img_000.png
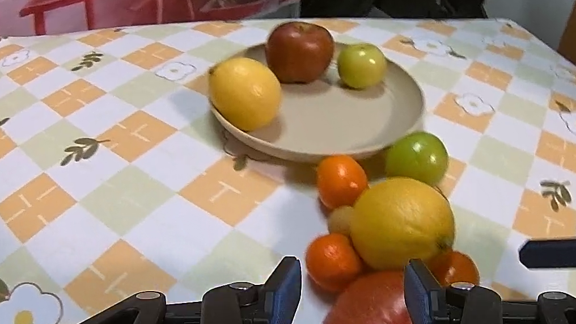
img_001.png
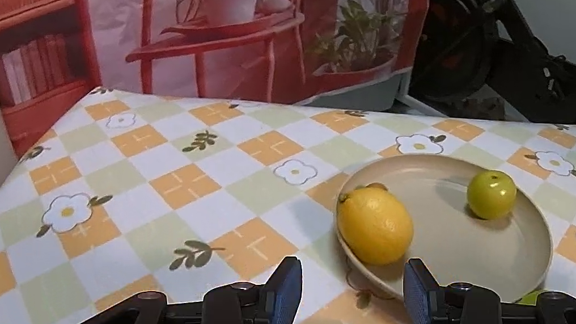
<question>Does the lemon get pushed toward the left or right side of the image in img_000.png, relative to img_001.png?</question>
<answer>left</answer>
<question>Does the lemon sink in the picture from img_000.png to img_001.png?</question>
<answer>yes</answer>
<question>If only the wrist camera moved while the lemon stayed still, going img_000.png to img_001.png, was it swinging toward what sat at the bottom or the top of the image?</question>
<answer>the top</answer>
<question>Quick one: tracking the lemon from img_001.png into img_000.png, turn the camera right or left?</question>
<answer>left</answer>
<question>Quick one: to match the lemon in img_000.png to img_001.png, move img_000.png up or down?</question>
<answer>down</answer>
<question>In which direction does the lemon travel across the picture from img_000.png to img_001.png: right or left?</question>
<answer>right</answer>
